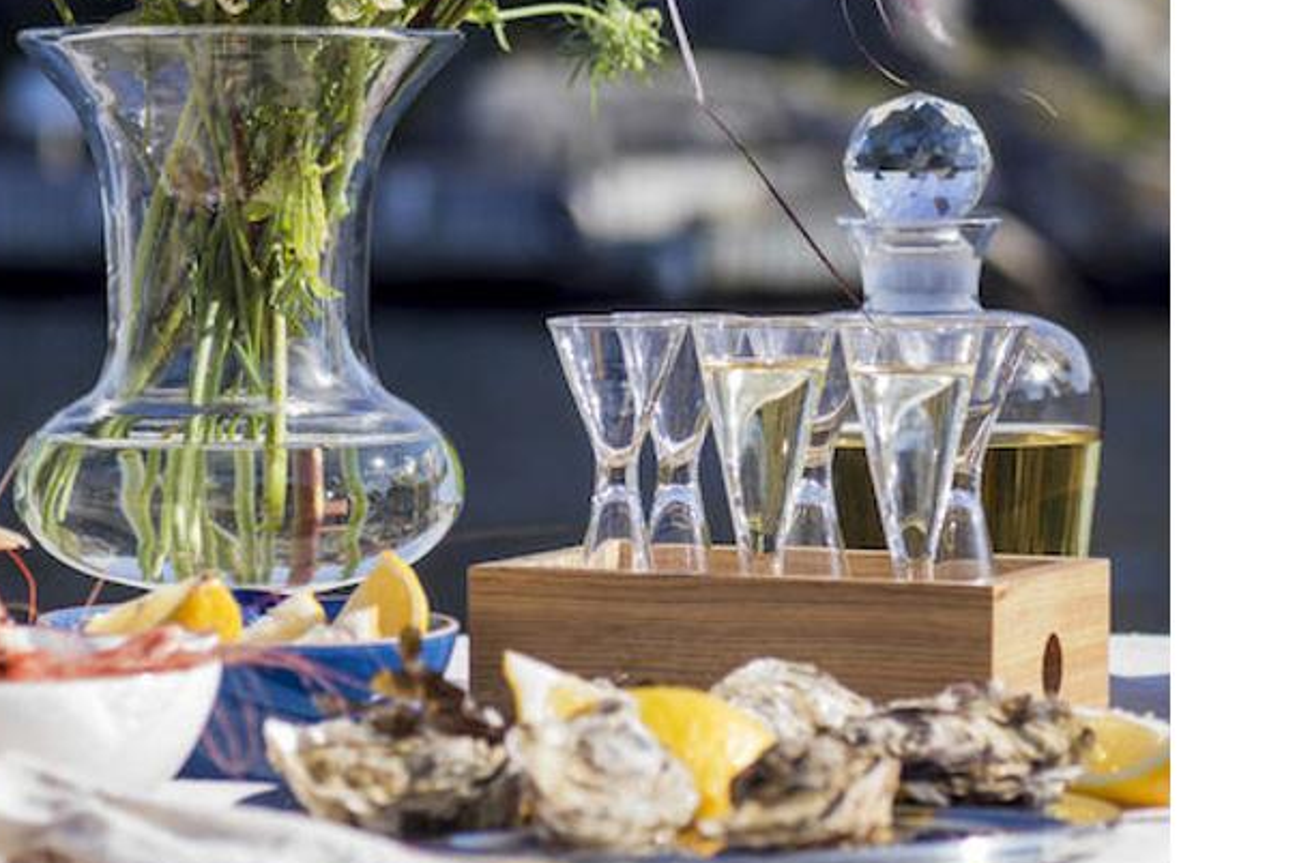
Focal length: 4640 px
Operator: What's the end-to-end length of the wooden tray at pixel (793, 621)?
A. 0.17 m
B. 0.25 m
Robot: B
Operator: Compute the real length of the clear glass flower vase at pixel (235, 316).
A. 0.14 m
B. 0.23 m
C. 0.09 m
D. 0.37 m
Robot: B
